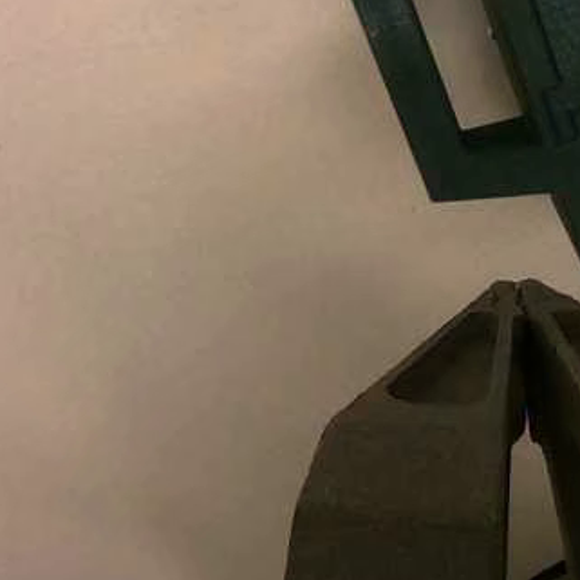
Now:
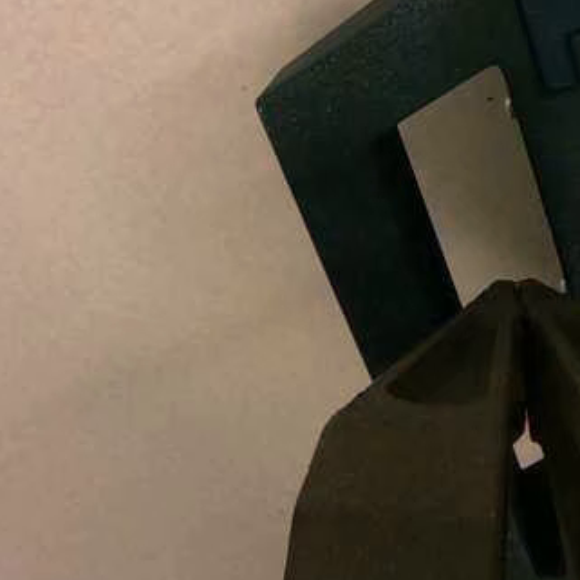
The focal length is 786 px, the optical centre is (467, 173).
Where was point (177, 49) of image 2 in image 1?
out of view
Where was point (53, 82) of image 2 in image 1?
out of view
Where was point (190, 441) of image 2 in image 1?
[223, 211]
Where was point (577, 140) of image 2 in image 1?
out of view
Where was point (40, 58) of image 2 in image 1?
out of view
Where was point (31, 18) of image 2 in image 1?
out of view
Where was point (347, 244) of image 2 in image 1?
out of view
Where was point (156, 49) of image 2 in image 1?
out of view
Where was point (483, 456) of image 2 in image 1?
on the gripper
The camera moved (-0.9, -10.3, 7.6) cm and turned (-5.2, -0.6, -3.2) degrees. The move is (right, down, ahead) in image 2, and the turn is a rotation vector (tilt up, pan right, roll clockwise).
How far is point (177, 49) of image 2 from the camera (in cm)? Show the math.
Match in image 1: out of view, so can't triangulate
Depth by eye ~ 19.8 cm
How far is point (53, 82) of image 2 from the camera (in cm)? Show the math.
Match in image 1: out of view, so can't triangulate
Depth by eye ~ 20.0 cm
